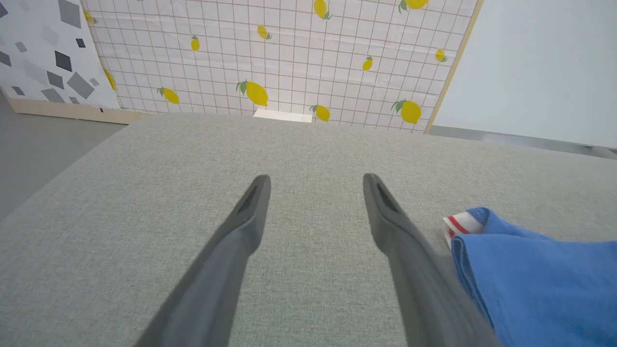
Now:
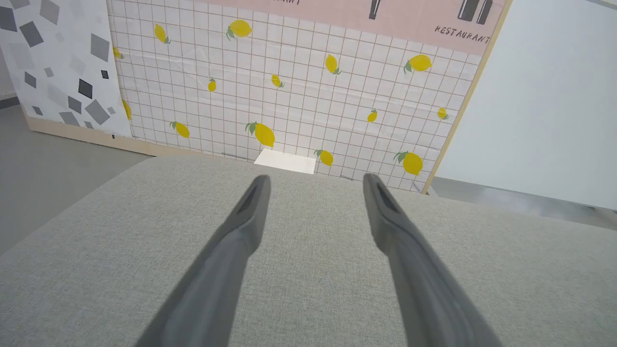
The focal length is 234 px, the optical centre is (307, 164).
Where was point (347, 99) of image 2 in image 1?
[340, 46]
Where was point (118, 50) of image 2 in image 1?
[90, 14]
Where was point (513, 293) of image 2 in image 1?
[515, 212]
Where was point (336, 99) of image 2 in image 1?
[328, 47]
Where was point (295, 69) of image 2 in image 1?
[282, 17]
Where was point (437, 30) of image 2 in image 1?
out of view
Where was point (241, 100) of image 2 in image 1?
[228, 57]
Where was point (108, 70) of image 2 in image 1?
[83, 37]
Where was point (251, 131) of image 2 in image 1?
[243, 91]
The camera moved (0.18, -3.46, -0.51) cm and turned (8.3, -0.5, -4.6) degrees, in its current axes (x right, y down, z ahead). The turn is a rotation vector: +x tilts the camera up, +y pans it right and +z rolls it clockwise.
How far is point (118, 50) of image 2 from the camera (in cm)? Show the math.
Match in image 1: (90, 14)
Lens distortion: too large to triangulate
Depth by eye ≈ 82.3 cm
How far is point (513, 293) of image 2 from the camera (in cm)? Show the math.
Match in image 1: (515, 212)
Lens distortion: too large to triangulate
Depth by eye ≈ 24.8 cm
